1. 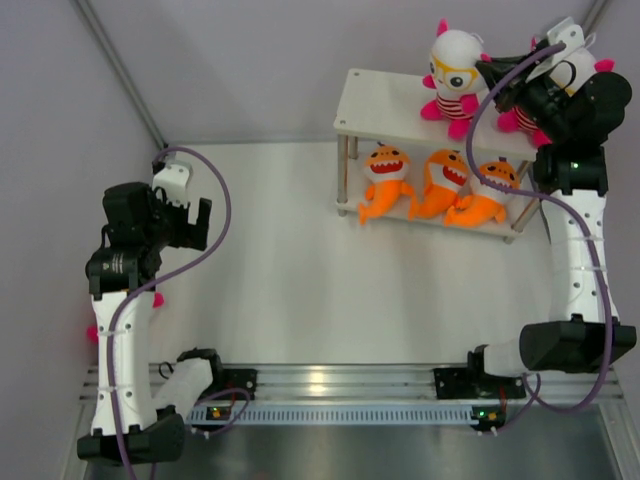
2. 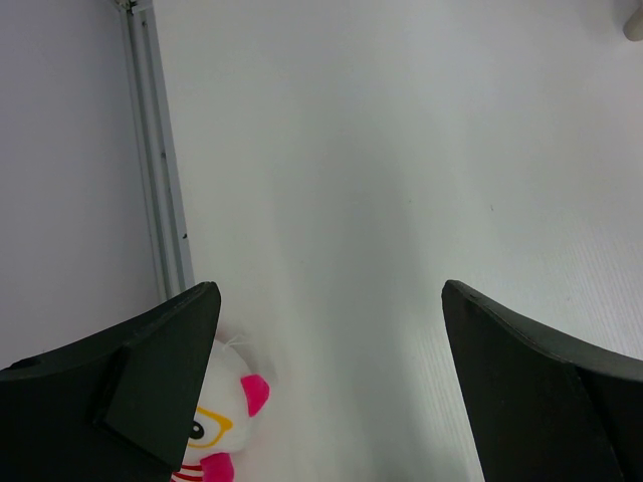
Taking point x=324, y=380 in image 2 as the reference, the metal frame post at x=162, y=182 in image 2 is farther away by 8.8 cm.
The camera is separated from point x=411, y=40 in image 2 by 44.9 cm.
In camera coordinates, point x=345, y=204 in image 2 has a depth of 44.4 cm.
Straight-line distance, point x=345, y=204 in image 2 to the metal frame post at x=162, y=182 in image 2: 25.1 cm.
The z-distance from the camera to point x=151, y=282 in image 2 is 50.9 cm.
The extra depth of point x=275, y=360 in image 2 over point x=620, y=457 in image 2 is 38.0 cm.
